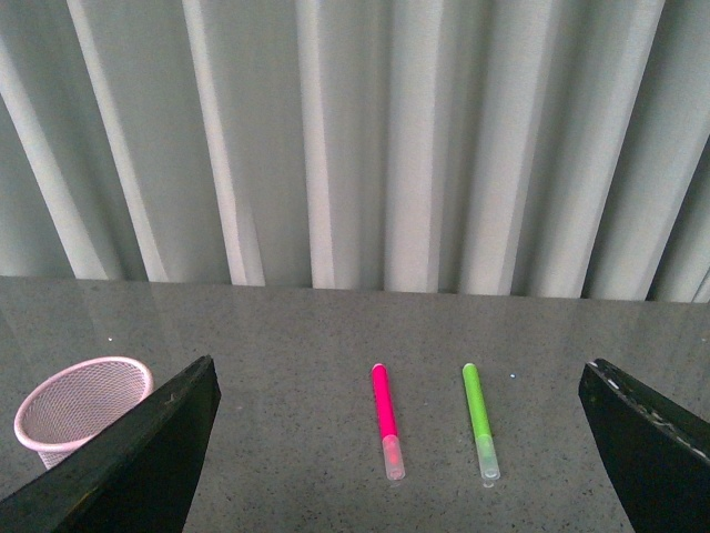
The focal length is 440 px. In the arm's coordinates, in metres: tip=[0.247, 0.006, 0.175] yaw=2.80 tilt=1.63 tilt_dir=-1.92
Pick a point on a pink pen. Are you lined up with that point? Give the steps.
Pink pen: at (387, 415)
Spot straight below the gripper: below the image
Error right in the image ≈ 0.016 m
Error up in the image ≈ 0.237 m
Image right, in the arm's axes = (cos(yaw), sin(yaw)) = (cos(2.80), sin(2.80)) = (-0.942, 0.335)
Image up, in the arm's axes = (-sin(yaw), cos(yaw)) = (-0.335, -0.942)
Move = error right × image right + error up × image up = 0.016 × (-0.942, 0.335) + 0.237 × (-0.335, -0.942) = (-0.094, -0.218) m
New position = tip + move = (0.247, 0.006) + (-0.094, -0.218) = (0.153, -0.212) m
Length of the move = √((-0.094)² + (-0.218)²) = 0.237 m
Lined up (within 0.02 m)? 0.237 ≥ 0.02, so no
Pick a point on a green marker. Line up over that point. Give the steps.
Green marker: at (477, 415)
Spot straight below the gripper: below the image
Error right in the image ≈ 0.102 m
Error up in the image ≈ 0.237 m
Image right, in the arm's axes = (cos(yaw), sin(yaw)) = (cos(2.80), sin(2.80)) = (-0.942, 0.335)
Image up, in the arm's axes = (-sin(yaw), cos(yaw)) = (-0.335, -0.942)
Move = error right × image right + error up × image up = 0.102 × (-0.942, 0.335) + 0.237 × (-0.335, -0.942) = (-0.175, -0.189) m
New position = tip + move = (0.247, 0.006) + (-0.175, -0.189) = (0.072, -0.183) m
Length of the move = √((-0.175)² + (-0.189)²) = 0.258 m
Lined up already (within 0.02 m)? 0.258 ≥ 0.02, so no
